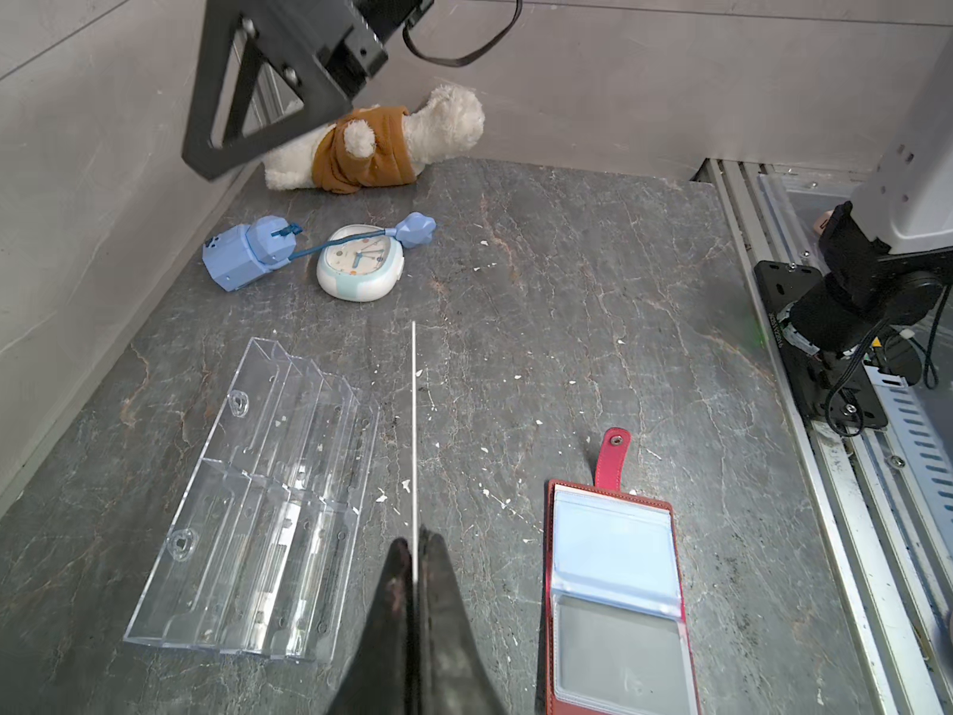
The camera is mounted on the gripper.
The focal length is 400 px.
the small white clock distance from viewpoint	48 cm.
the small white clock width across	10 cm.
